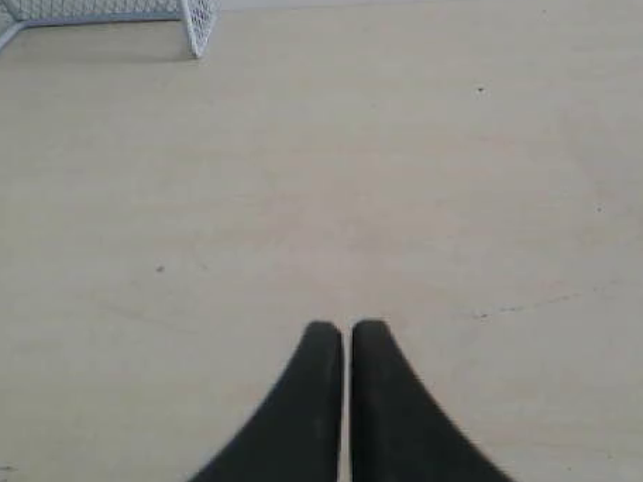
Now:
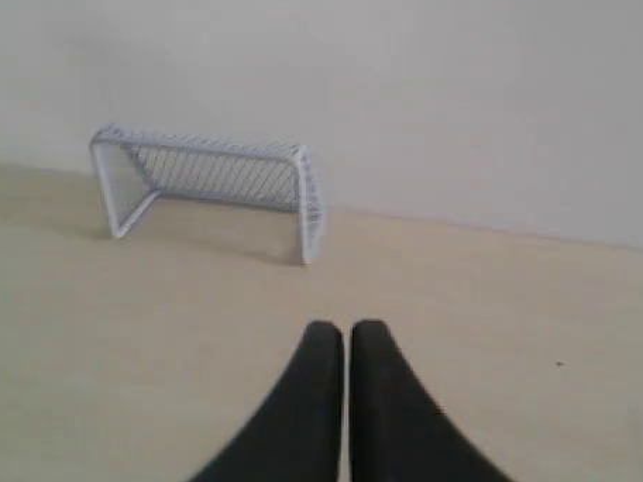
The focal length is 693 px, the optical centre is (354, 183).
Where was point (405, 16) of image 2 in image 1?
out of view
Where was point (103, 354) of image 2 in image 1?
out of view
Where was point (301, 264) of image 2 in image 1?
[192, 57]
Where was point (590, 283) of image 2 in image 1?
[507, 25]
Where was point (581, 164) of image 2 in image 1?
out of view
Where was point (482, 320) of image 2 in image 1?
[398, 70]
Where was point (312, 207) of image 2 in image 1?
out of view
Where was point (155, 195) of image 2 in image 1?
[21, 26]
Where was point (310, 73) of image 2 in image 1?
out of view
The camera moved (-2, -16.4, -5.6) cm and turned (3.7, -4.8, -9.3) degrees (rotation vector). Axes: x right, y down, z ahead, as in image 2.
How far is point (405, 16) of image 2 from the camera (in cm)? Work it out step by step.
Match in image 1: out of view, so can't triangulate
Depth by eye ≈ 60.1 cm
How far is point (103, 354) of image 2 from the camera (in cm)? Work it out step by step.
Match in image 1: out of view, so can't triangulate
Depth by eye ≈ 57.0 cm
